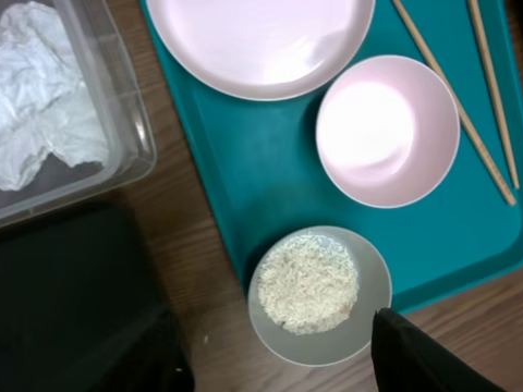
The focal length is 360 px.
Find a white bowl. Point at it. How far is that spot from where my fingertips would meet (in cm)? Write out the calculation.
Where the fingertips would meet: at (272, 322), depth ~ 9.5 cm
White bowl: at (389, 124), depth ~ 32.2 cm
Forward = object depth - fingertip depth = 32.2 - 9.5 = 22.7 cm
Right of the fingertips ~ 10.5 cm
Down from the fingertips ~ -10.0 cm
Total distance = sqrt(forward**2 + right**2 + down**2) = sqrt(22.7**2 + 10.5**2 + (-10.0)**2) = 26.9 cm
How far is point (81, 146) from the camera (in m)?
0.277
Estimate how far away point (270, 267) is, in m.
0.316
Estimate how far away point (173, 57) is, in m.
0.296
